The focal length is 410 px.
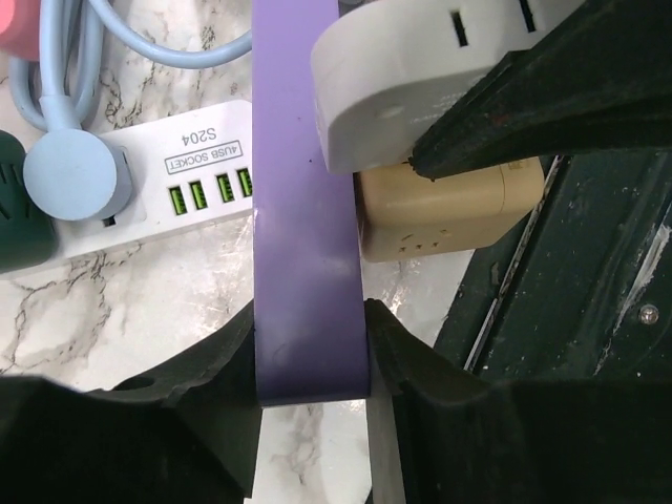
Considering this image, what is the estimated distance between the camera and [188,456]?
6.2 cm

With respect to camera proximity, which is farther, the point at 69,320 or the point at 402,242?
the point at 69,320

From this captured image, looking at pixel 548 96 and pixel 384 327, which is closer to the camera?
pixel 548 96

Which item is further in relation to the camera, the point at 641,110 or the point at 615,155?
the point at 615,155

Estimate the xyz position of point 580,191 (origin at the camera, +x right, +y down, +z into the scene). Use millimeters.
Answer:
(133, -36, 225)

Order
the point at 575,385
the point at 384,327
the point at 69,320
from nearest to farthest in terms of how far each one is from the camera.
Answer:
1. the point at 575,385
2. the point at 384,327
3. the point at 69,320

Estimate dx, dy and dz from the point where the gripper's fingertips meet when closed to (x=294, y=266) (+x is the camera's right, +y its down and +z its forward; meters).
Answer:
(-0.006, -0.016, -0.034)

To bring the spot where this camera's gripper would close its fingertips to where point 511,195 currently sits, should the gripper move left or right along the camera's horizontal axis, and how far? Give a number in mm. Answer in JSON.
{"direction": "right", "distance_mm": 56}

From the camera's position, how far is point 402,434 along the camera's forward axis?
64 millimetres

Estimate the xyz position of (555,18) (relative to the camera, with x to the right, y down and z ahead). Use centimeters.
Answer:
(3.8, -4.2, 7.1)

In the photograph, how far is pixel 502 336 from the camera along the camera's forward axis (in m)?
0.23

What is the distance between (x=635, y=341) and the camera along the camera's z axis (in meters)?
0.23

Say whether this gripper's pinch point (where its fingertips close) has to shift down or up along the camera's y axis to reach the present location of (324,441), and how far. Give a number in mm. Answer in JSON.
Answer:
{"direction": "down", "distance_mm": 84}

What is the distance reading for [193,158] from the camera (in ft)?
0.59

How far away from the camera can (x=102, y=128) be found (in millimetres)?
207

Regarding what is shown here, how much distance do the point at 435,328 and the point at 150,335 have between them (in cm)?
15.3

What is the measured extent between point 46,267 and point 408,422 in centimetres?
22.1

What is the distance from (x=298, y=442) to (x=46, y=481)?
0.686 feet

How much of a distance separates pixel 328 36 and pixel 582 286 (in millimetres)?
215

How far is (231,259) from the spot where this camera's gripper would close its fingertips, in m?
0.09

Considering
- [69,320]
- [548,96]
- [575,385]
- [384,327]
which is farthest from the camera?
[69,320]

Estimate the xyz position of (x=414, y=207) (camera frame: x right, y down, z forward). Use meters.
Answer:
(0.022, -0.015, 0.123)

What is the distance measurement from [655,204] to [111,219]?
28.1cm

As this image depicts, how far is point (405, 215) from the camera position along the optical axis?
124mm

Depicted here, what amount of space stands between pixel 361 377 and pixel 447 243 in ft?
0.21

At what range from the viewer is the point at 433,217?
0.13 m

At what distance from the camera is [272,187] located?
117mm
